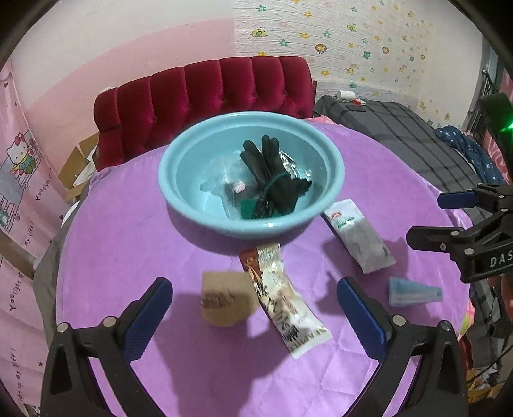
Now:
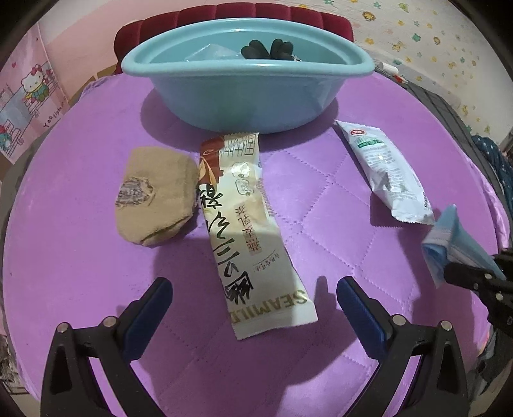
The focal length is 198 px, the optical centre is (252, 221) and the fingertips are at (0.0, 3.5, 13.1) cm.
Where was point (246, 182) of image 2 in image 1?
[278, 275]
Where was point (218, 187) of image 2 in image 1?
[263, 282]
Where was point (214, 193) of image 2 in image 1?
[262, 287]
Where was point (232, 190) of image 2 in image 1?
[272, 282]
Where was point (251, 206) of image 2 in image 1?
[285, 289]
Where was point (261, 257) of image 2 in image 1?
[299, 316]
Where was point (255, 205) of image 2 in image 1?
[287, 288]
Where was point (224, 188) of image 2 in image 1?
[267, 282]
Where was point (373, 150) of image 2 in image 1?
[348, 228]
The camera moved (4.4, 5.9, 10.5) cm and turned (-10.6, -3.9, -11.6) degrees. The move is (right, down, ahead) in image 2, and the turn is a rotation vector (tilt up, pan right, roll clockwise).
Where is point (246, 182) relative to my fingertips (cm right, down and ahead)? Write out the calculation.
In image 1: (278, 275)
Lens distortion: small
Without the rotation = (278, 275) rotated by (10.6, 3.9, 11.6) degrees = (283, 243)
Parallax in y = 243 − 182 = 61 px
Pixels from centre = 243 − 221 = 22 px
Depth = (focal length × move down − pixels from centre × move ahead) ÷ parallax = (198 × 5.9 − 22 × 10.5) ÷ 61 = (1168.2 − 231) ÷ 61 = 937.2 ÷ 61 = 15.4 cm
Right of the camera = (x − centre x) × depth ÷ focal length = (246 − 252) × 15.4 ÷ 198 = -0.5 cm
Down from the camera = (y − centre y) × depth ÷ focal length = (182 − 221) × 15.4 ÷ 198 = -3.0 cm
Offset = (right, down, depth) − fingertips = (-0.5, -3.0, 15.4) − (0.0, 3.5, 13.1) = (-0.5, -6.5, 2.3) cm
Between the fingers? no
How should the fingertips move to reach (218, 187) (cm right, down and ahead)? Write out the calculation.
In image 1: (263, 282)
Lens distortion: small
Without the rotation = (263, 282) rotated by (10.6, 3.9, 11.6) degrees = (267, 246)
Parallax in y = 246 − 187 = 59 px
Pixels from centre = 246 − 221 = 25 px
Depth = (focal length × move down − pixels from centre × move ahead) ÷ parallax = (198 × 5.9 − 25 × 10.5) ÷ 59 = (1168.2 − 262.5) ÷ 59 = 905.7 ÷ 59 = 15.4 cm
Right of the camera ≈ -2.7 cm
Down from the camera ≈ -2.8 cm
Offset = (right, down, depth) − fingertips = (-2.7, -2.8, 15.4) − (0.0, 3.5, 13.1) = (-2.7, -6.3, 2.3) cm
Between the fingers? no
